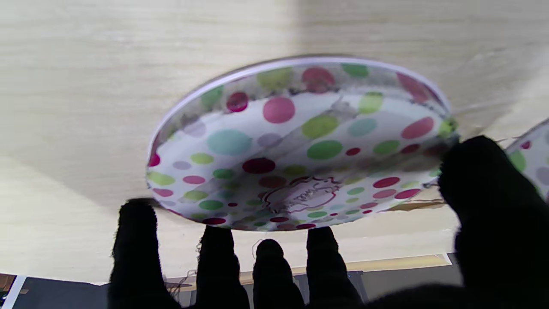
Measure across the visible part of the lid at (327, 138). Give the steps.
Real size: about 9.9 cm
Endpoints: (147, 162), (456, 122)
Size in pixels = sqrt((456 - 147)^2 + (162 - 122)^2) = 312 px
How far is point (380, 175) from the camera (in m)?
0.085
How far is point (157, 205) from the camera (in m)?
0.141
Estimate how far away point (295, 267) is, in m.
0.437
